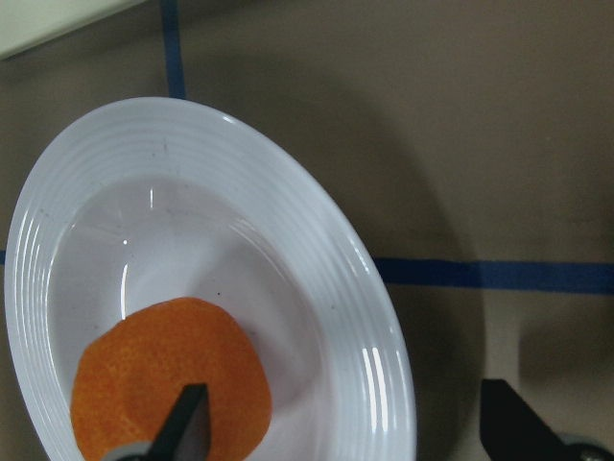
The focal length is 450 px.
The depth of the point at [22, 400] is 0.295 m.
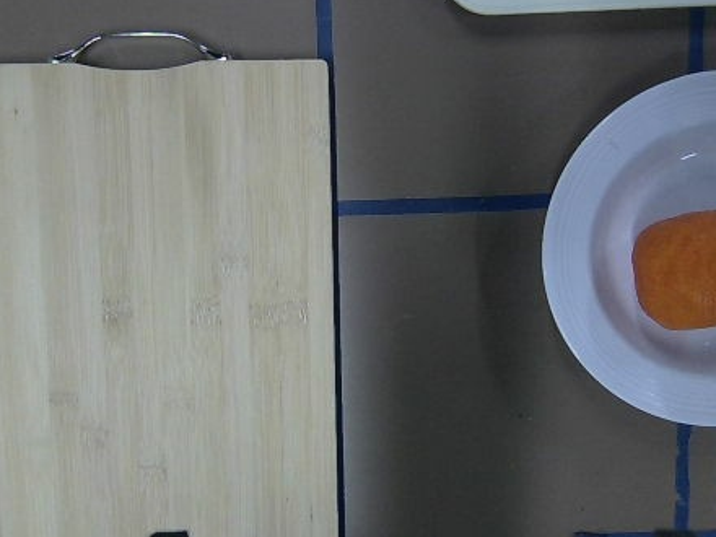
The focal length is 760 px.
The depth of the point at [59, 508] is 0.499 m.
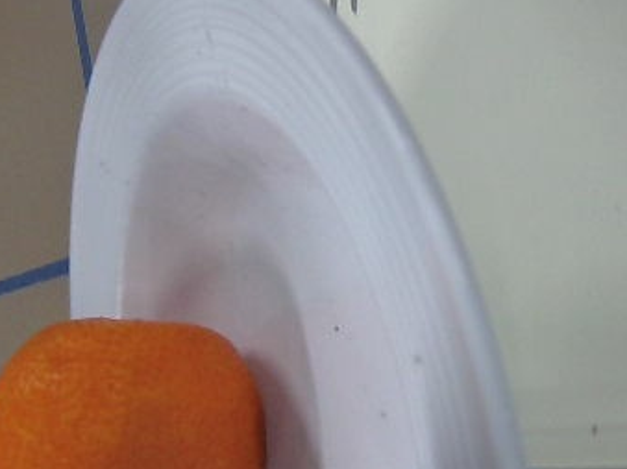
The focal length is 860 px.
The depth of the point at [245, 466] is 0.240 m.
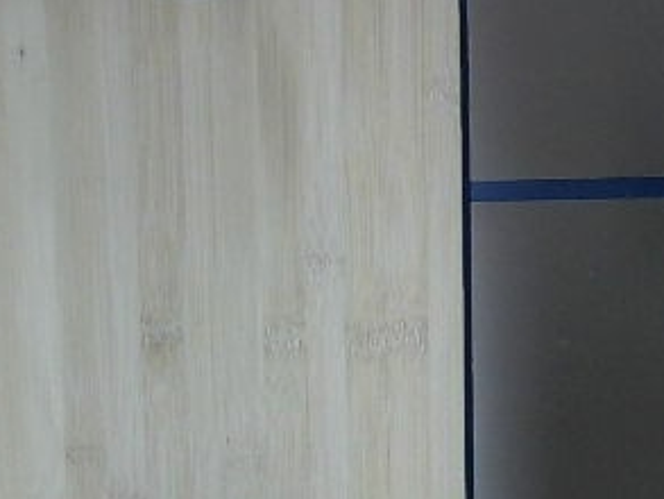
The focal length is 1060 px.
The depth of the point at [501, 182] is 0.477 m.
